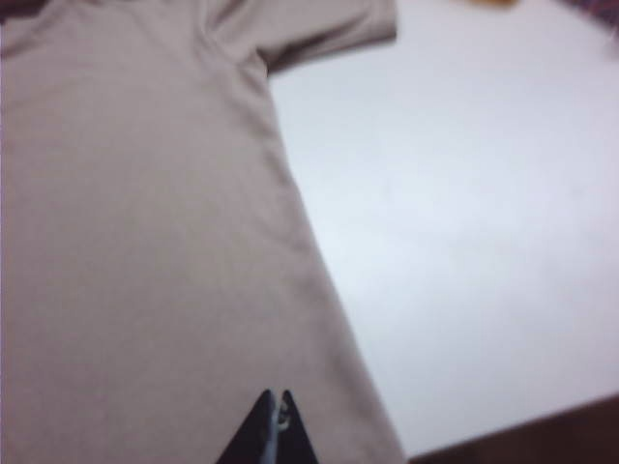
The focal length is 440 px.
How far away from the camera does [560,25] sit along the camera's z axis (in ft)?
1.372

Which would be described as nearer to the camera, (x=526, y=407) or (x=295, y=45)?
(x=526, y=407)

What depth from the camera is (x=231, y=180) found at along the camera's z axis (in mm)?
334

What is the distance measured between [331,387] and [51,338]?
0.590 ft

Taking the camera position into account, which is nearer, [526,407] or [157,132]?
[526,407]

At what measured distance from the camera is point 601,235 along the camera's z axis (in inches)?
10.89

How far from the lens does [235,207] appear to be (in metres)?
0.319

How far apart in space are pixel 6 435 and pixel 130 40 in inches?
15.90

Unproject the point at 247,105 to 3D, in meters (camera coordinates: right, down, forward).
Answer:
(-0.058, -0.107, 0.379)

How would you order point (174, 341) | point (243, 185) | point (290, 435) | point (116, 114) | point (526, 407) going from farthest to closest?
point (116, 114)
point (243, 185)
point (174, 341)
point (526, 407)
point (290, 435)

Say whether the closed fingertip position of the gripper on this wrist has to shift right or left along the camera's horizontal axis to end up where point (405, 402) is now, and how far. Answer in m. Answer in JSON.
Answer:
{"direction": "right", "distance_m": 0.057}

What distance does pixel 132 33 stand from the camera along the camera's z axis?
493mm

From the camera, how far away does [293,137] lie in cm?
36.4

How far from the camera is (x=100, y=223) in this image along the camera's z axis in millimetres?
319

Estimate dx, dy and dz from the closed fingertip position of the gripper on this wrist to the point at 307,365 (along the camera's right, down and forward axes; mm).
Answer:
(4, 40, 154)

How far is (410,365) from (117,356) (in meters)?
0.174

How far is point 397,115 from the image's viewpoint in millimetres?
366

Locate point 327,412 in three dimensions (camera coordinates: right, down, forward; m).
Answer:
(0.007, 0.096, 0.234)

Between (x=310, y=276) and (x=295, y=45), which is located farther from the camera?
(x=295, y=45)

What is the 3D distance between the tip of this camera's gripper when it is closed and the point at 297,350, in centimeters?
16.4

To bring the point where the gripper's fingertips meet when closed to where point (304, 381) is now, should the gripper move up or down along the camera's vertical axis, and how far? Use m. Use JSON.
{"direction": "down", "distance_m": 0.047}

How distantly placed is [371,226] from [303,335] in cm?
9.0

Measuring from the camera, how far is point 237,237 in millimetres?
305

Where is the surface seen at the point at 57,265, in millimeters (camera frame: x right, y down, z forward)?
(-178, 24, 306)

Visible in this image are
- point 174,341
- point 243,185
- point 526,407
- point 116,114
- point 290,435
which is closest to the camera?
point 290,435

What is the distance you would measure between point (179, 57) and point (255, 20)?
9.4cm

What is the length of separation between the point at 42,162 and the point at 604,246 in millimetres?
423
